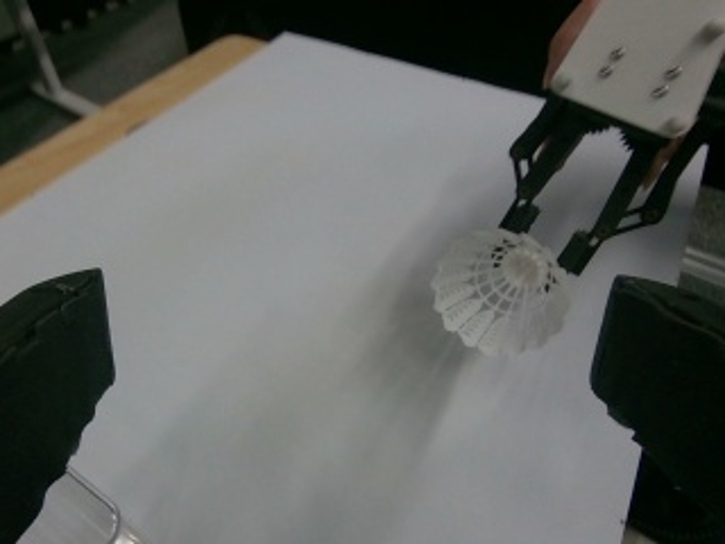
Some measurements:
Prompt: Looking at this photo, what's the depth of the white shuttlecock near (501, 277)?
Response: I'd say 27.3 centimeters.

Prompt: Width across the white shuttlecock near (501, 277), please.
Response: Probably around 6.8 centimeters.

